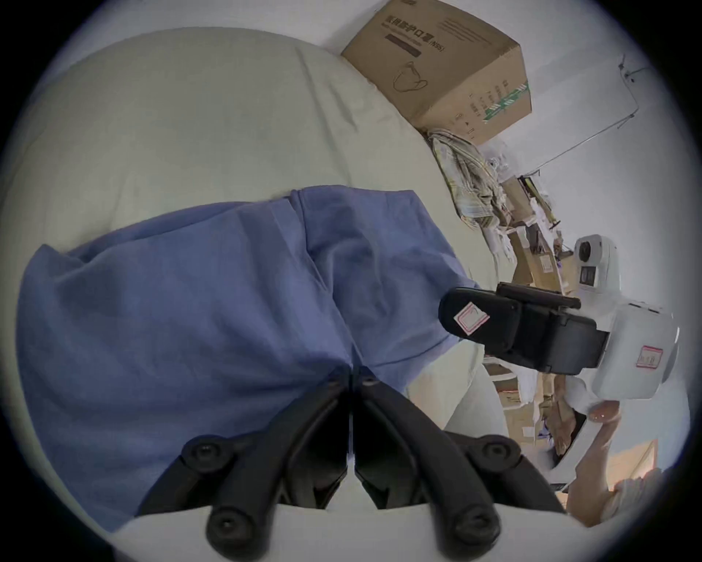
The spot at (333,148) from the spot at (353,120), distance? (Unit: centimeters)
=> 12.9 centimetres
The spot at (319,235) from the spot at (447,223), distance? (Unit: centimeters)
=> 29.7 centimetres
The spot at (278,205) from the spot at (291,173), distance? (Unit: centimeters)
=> 5.5 centimetres
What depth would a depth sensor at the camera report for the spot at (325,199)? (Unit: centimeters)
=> 16.5 centimetres
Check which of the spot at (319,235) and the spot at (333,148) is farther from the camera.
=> the spot at (333,148)
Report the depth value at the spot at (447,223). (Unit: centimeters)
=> 35.4 centimetres
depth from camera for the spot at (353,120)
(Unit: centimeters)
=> 28.7 centimetres
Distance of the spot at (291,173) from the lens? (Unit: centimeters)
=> 17.2 centimetres
